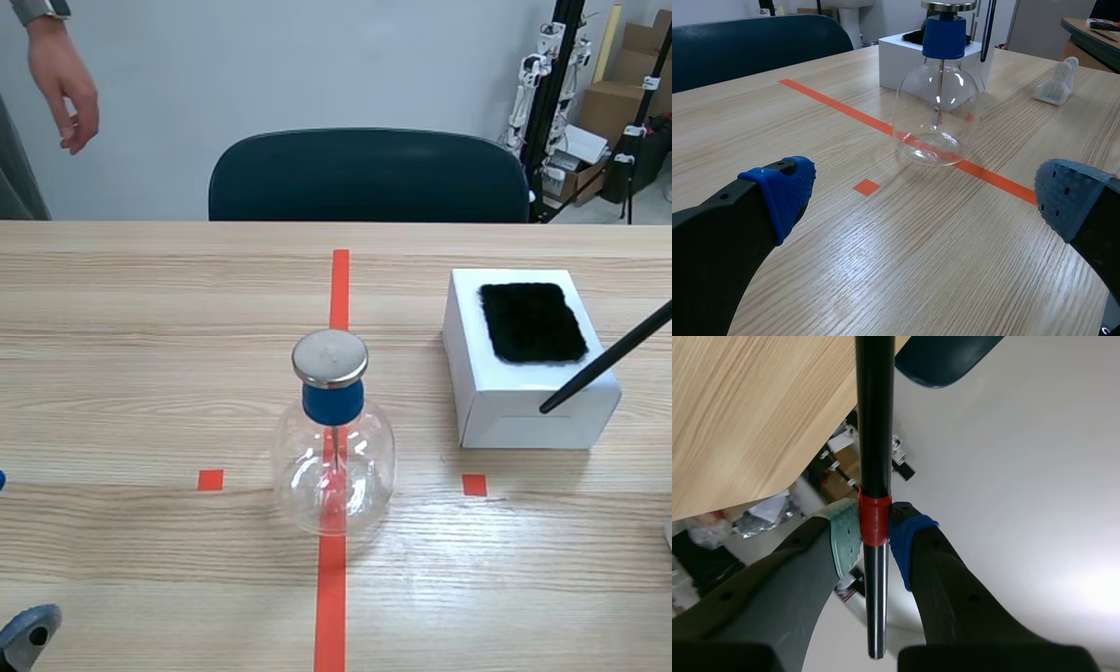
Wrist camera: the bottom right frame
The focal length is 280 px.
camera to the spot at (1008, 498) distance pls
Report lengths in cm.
Roughly 153.1 centimeters.
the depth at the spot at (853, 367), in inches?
Roughly 13.2 inches.
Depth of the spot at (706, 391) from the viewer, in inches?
Roughly 8.3 inches.
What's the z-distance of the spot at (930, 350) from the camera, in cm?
Roughly 41.1 centimeters.
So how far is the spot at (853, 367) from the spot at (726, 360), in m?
Roughly 0.161 meters.
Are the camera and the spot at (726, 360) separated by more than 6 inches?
Yes.
